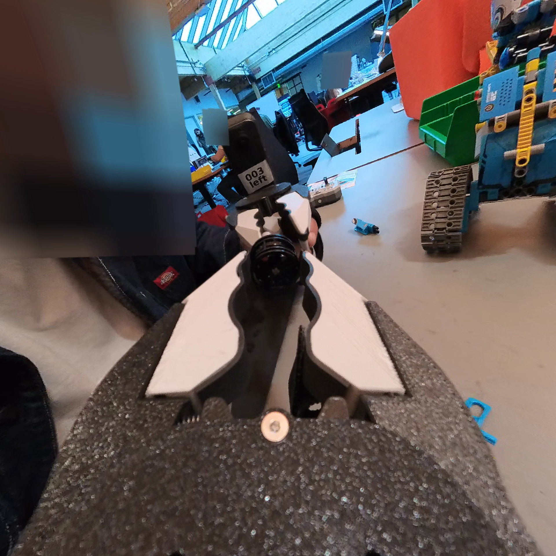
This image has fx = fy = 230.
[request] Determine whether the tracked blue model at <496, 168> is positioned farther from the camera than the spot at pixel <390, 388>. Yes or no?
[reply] Yes
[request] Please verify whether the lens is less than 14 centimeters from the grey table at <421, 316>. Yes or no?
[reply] No
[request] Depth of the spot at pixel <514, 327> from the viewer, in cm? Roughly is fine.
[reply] 19 centimeters
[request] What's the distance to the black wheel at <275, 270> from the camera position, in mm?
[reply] 139 millimeters
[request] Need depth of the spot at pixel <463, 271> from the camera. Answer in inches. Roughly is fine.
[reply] 10 inches
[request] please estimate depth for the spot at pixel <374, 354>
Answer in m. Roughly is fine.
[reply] 0.07 meters
